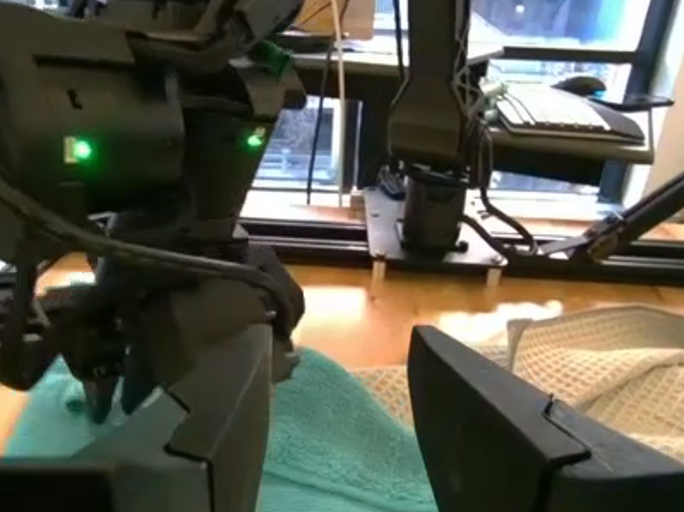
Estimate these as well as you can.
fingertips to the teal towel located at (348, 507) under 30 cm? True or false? true
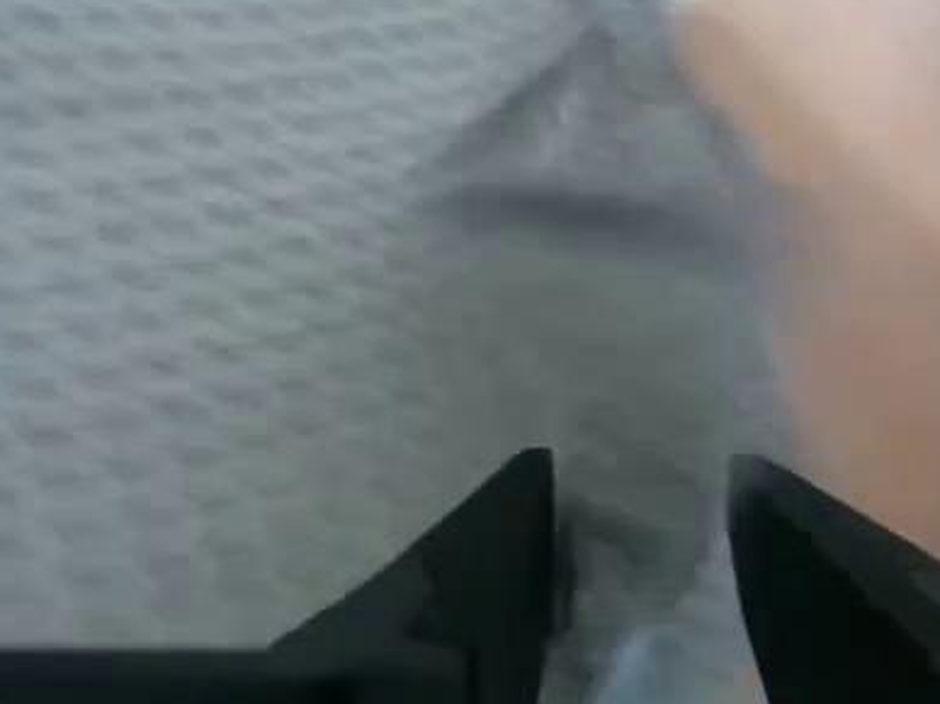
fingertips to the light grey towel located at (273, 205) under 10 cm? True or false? true
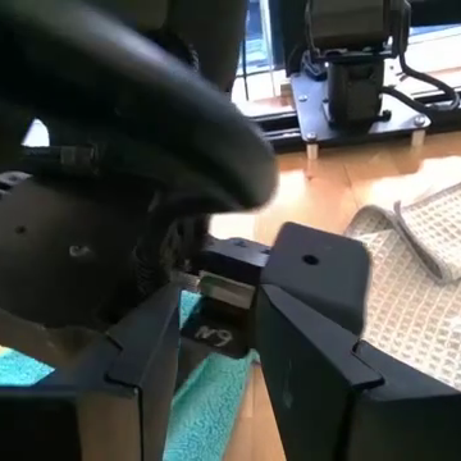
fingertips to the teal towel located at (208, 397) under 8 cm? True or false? false
